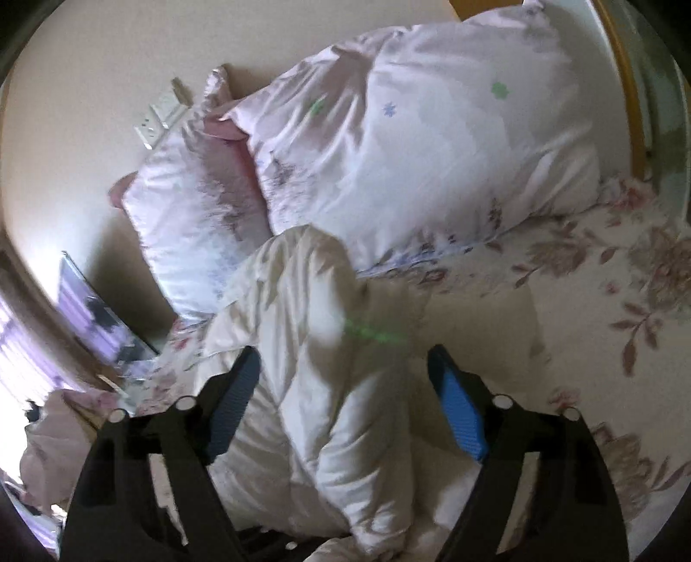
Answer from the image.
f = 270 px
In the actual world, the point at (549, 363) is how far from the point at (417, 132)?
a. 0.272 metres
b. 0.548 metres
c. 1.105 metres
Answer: a
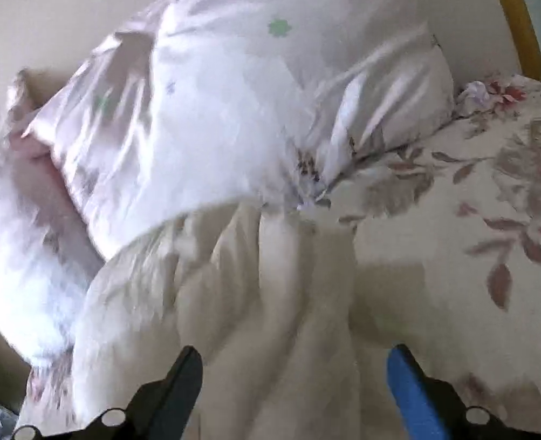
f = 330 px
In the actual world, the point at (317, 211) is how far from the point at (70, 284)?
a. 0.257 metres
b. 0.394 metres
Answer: b
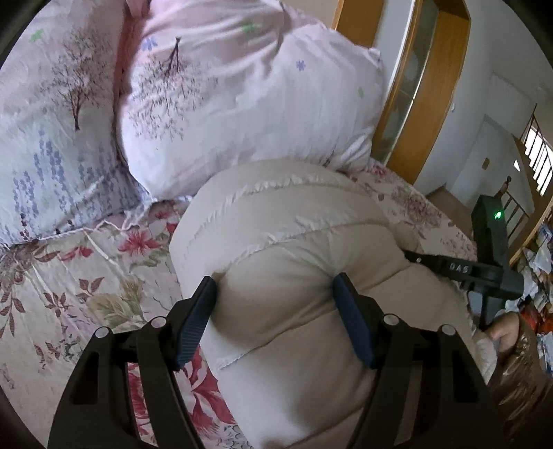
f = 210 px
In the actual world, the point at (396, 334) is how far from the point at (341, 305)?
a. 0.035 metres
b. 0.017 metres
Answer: a
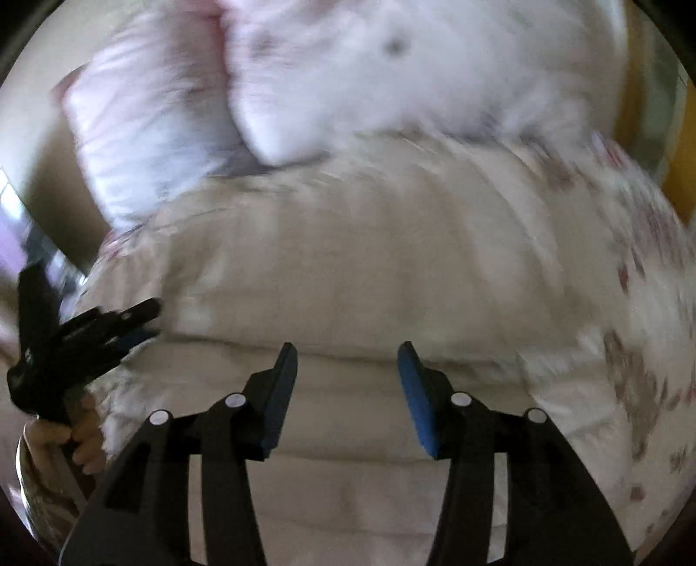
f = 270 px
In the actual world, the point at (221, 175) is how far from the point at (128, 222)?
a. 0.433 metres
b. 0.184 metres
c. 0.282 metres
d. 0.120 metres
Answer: c
